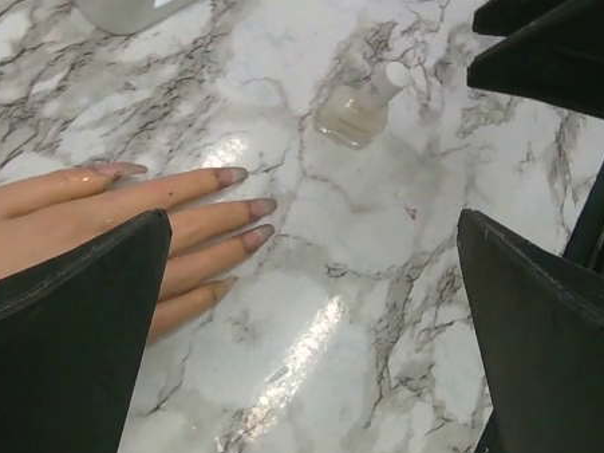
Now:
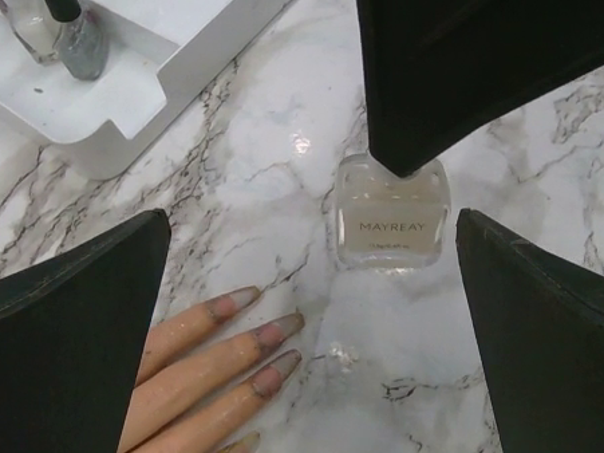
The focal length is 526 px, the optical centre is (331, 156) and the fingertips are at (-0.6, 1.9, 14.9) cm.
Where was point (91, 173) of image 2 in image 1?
[102, 23]
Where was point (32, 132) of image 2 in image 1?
out of view
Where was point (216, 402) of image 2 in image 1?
[218, 245]
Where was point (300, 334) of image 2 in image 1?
[272, 215]
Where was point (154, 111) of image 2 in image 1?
out of view
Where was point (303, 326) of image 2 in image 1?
[275, 210]
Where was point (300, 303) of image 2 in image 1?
[275, 192]
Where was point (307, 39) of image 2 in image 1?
out of view
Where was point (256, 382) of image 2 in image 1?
[245, 239]
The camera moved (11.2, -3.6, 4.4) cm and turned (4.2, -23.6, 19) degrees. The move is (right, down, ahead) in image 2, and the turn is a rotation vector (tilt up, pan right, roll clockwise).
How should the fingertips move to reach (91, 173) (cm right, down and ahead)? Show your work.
Match in image 1: (102, 23)
Lens distortion: small
Without the rotation = (102, 23) rotated by (-4.2, 23.6, -19) degrees = (309, 113)
Disparity in x = 309 - 91 = 218 px
Pixels from centre = 309 - 331 = -22 px
Depth = (focal length * move right - pixels from centre * move ahead) / disparity = (526 * 11.2 - (-22) * 4.4) / 218 = (5891.2 - (-96.8)) / 218 = 5988 / 218 = 27.5 cm
Right of the camera = (x - centre x) * depth / focal length = (91 - 331) * 27.5 / 526 = -12.5 cm
Down from the camera = (y - centre y) * depth / focal length = (173 - 156) * 27.5 / 526 = 0.9 cm
Offset = (right, down, depth) - fingertips = (-12.5, 0.9, 27.5) - (-0.6, 1.9, 14.9) = (-11.9, -1.0, 12.6) cm
Would closing now pinch that exact spot? no
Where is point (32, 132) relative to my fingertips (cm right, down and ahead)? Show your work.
Match in image 1: out of view, so can't triangulate
Estimated depth ≈ 26.9 cm
Right of the camera = (x - centre x) * depth / focal length = (32 - 331) * 26.9 / 526 = -15.3 cm
Down from the camera = (y - centre y) * depth / focal length = (132 - 156) * 26.9 / 526 = -1.2 cm
Offset = (right, down, depth) - fingertips = (-15.3, -1.2, 26.9) - (-0.6, 1.9, 14.9) = (-14.7, -3.1, 12.0) cm
Would closing now pinch that exact spot? no
